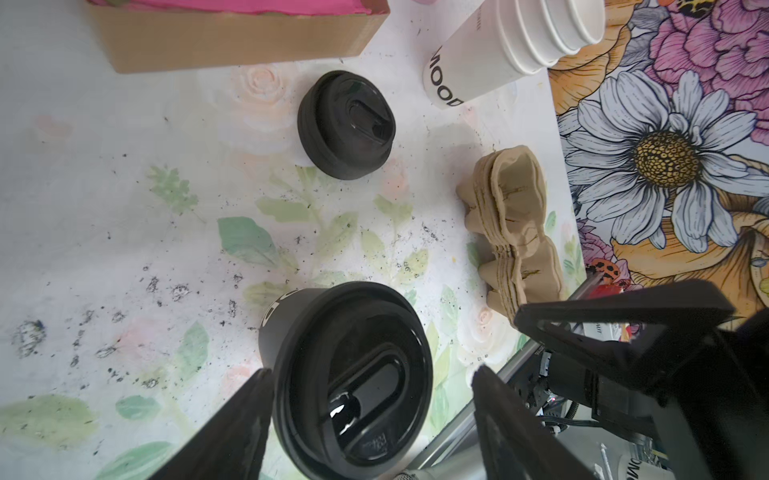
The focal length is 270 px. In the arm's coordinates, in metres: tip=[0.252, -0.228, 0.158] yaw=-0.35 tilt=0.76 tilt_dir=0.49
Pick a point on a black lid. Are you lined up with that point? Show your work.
Black lid: pixel (345, 121)
Going straight down, the gripper lands at: (342, 359)
Error right in the image ≈ 0.044 m
Error up in the image ≈ 0.148 m
Image right, in the arm's axes = (cos(yaw), sin(yaw)) = (cos(-0.35), sin(-0.35)) = (0.939, -0.343)
Image up, in the arm's axes = (-sin(yaw), cos(yaw)) = (0.343, 0.939)
Move = error right × image right + error up × image up = 0.044 × (0.939, -0.343) + 0.148 × (0.343, 0.939) = (0.092, 0.124) m
Target = tip + move = (0.252, -0.228) + (0.092, 0.124) = (0.344, -0.104) m
Length of the move = √(0.092² + 0.124²) = 0.154 m
Lined up (within 0.02 m)? 0.154 ≥ 0.02, so no
